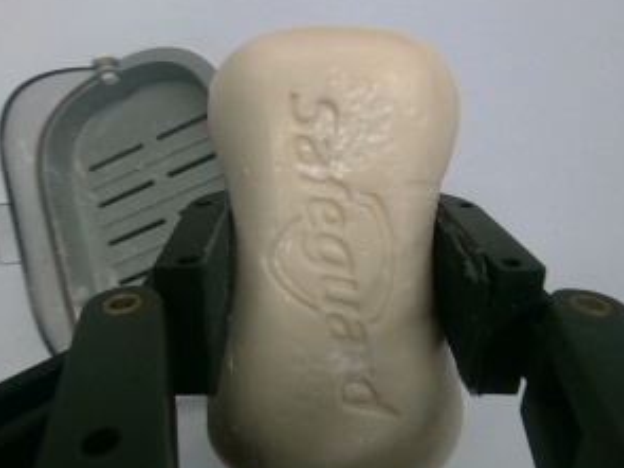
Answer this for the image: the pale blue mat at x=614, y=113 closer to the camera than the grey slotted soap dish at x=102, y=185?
no
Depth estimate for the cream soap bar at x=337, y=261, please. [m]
approximately 0.074m
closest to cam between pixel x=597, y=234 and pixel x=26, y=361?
pixel x=26, y=361
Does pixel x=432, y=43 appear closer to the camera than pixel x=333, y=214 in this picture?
no
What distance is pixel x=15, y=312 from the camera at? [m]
approximately 0.195m
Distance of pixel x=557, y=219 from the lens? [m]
approximately 0.219m
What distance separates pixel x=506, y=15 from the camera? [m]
approximately 0.244m
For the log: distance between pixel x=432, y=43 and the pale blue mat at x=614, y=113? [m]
approximately 0.098m
